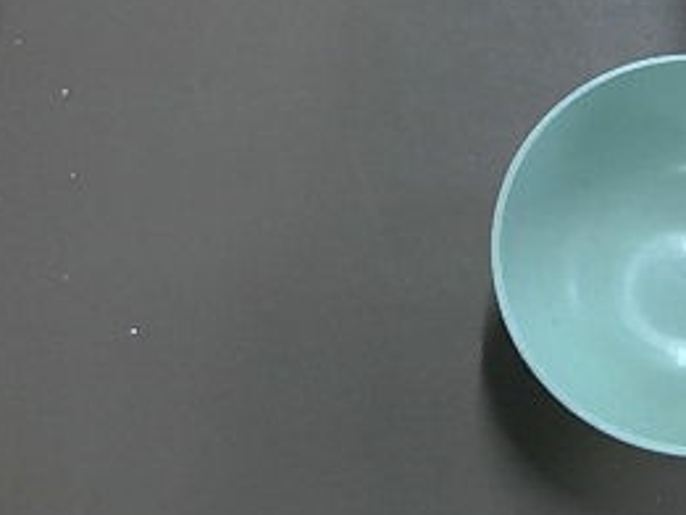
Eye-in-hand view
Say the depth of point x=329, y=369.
The camera is separated from point x=329, y=369 by 45.5 cm.
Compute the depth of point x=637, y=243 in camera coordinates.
Point x=637, y=243 has a depth from the camera of 43.1 cm.
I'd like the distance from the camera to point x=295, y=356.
The distance from the camera to point x=295, y=356 is 45.9 cm.
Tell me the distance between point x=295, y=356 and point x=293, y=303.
distance from point x=295, y=356 to point x=293, y=303 is roughly 2.0 cm
